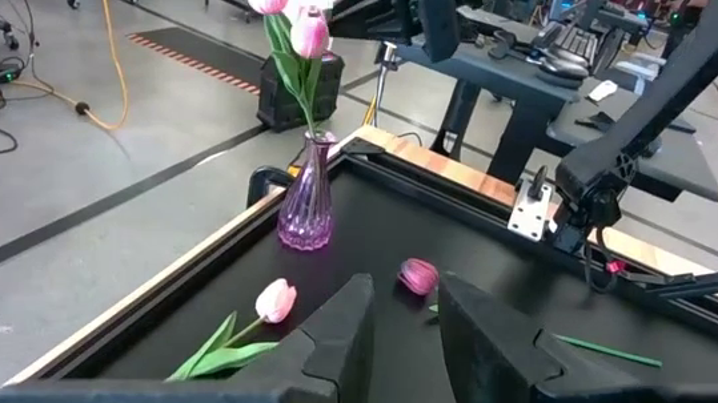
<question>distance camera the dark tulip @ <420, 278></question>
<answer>Depth: 50.0 cm.</answer>
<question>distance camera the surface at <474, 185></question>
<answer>Depth: 75.4 cm.</answer>
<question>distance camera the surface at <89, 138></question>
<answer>Depth: 208.2 cm.</answer>
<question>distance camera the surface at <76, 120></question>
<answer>Depth: 219.4 cm.</answer>
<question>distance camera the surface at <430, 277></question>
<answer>Depth: 50.1 cm.</answer>
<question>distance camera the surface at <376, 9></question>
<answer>Depth: 37.6 cm.</answer>
